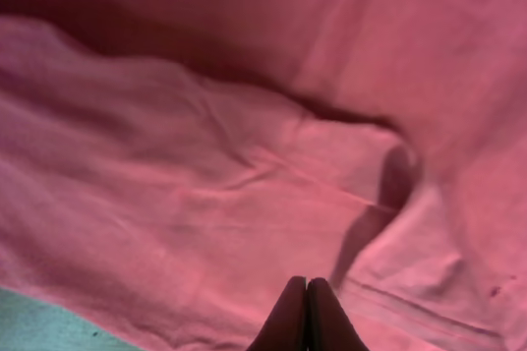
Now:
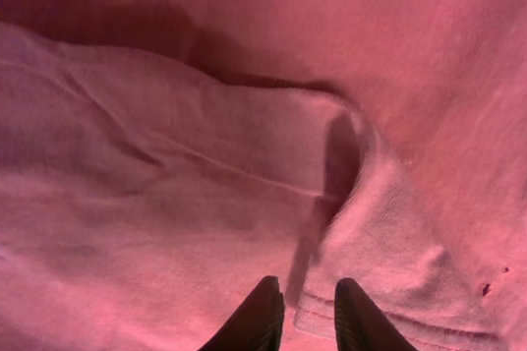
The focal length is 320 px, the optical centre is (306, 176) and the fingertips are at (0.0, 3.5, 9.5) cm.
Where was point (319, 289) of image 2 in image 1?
[359, 276]
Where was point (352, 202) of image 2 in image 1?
[401, 216]
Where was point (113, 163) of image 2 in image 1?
[220, 165]
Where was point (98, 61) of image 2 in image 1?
[230, 93]
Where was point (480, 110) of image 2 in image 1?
[505, 153]
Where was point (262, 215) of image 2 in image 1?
[327, 215]
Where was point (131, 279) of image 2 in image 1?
[217, 255]
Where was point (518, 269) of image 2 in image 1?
[523, 278]
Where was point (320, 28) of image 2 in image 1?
[390, 78]
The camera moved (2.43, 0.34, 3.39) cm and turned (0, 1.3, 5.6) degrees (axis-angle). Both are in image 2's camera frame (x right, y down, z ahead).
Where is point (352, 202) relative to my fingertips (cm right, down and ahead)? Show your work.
In image 1: (401, 216)
Lens distortion: small
With the camera's turn undone = (401, 216) rotated by (0, -1.3, -5.6) degrees = (397, 207)
Shift in x = 397 - 352 = 45 px
Pixels from centre = 397 - 306 = 91 px
Depth = (focal length × move right - pixels from centre × move ahead) / shift = (320 × 2.43 - 91 × 3.39) / 45 = (777.6 - 308.49) / 45 = 469.11 / 45 = 10.4 cm
Right of the camera = (x - centre x) × depth / focal length = (352 - 306) × 10.4 / 320 = 1.5 cm
Down from the camera = (y - centre y) × depth / focal length = (202 - 176) × 10.4 / 320 = 0.8 cm
Offset = (right, down, depth) - fingertips = (1.5, 0.8, 10.4) - (0.0, 3.5, 9.5) = (1.5, -2.7, 0.9) cm
If I closed now, would that point be between the fingertips? no
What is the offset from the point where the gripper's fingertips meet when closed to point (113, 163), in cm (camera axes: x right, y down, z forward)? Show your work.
In image 1: (220, 165)
Lens distortion: small
With the camera's turn undone = (220, 165) rotated by (0, -1.3, -5.6) degrees = (212, 174)
Shift in x = 212 - 113 = 99 px
Pixels from centre = 212 - 306 = -94 px
Depth = (focal length × move right - pixels from centre × move ahead) / shift = (320 × 2.43 - (-94) × 3.39) / 99 = (777.6 - (-318.66)) / 99 = 1096.26 / 99 = 11.1 cm
Right of the camera = (x - centre x) × depth / focal length = (113 - 306) × 11.1 / 320 = -6.7 cm
Down from the camera = (y - centre y) × depth / focal length = (163 - 176) × 11.1 / 320 = -0.5 cm
Offset = (right, down, depth) - fingertips = (-6.7, -0.5, 11.1) - (0.0, 3.5, 9.5) = (-6.7, -4.0, 1.6) cm
If I closed now, would that point be between the fingertips? no
